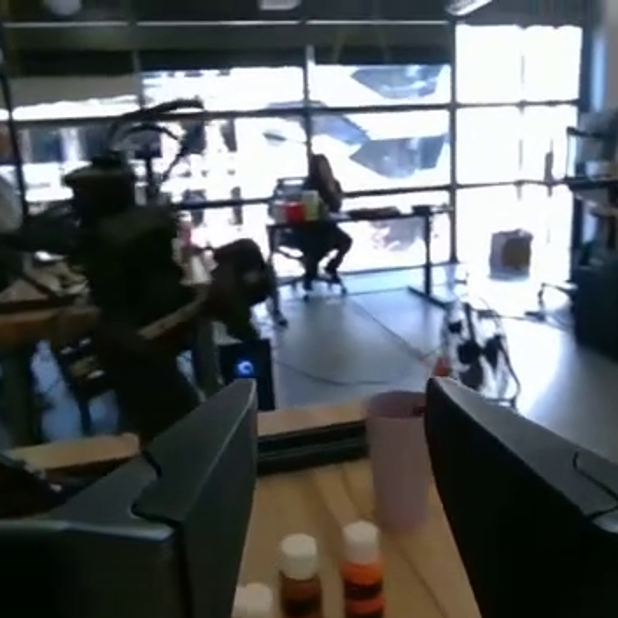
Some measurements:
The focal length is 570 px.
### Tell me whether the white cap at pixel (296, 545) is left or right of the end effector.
From what I can see, left.

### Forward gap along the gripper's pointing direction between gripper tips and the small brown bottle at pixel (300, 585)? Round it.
Looks like 23 cm.

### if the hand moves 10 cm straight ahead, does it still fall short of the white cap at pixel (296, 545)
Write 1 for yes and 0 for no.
1

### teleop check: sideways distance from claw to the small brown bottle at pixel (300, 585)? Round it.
Should be 1 cm to the left.

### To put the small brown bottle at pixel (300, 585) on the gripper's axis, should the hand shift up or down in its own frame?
Go down.

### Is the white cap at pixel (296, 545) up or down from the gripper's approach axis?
Shift down.

